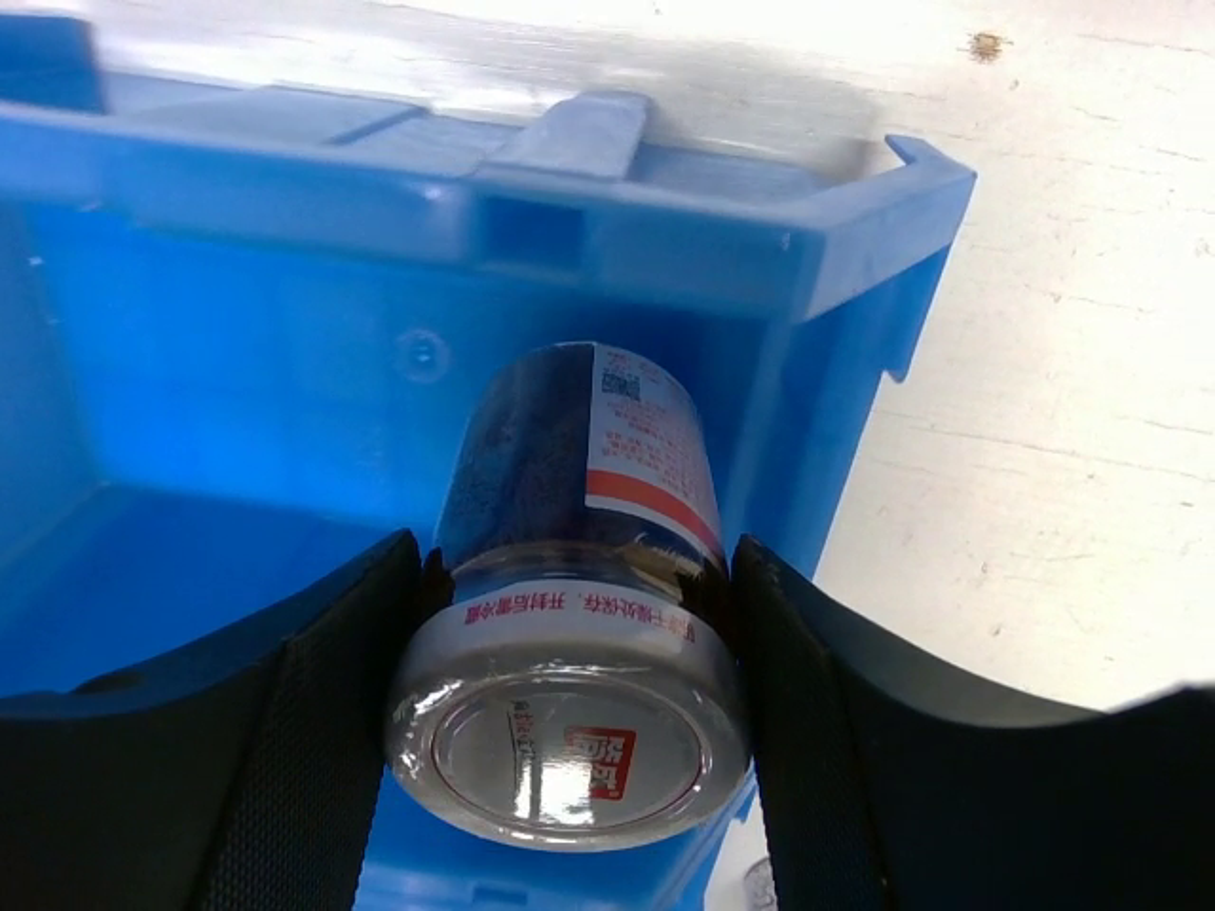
Judging by the image, how wide do you think the grey red-marked lid is?
A: 3.4 cm B: 5.1 cm
=> B
Which of the grey red-marked lid and the bin is at the greater distance from the camera?
A: the bin B: the grey red-marked lid
=> A
How far is the grey red-marked lid located at <566, 710> located from the bin located at <268, 289>?
A: 3.2 cm B: 9.3 cm C: 5.5 cm D: 15.7 cm
=> D
